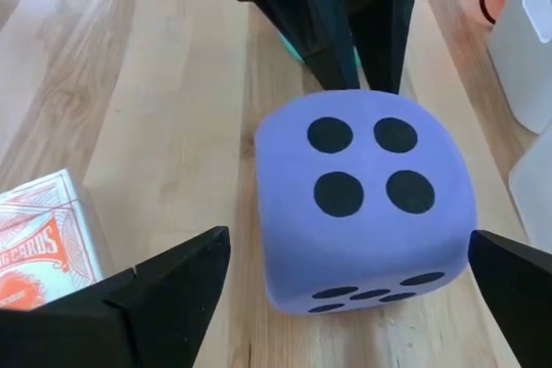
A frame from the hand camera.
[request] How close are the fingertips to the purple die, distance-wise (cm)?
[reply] 1.7
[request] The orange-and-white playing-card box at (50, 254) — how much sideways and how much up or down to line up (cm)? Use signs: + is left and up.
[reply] (+13.4, -2.6)
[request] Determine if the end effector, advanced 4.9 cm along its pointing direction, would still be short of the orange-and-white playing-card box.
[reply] No.
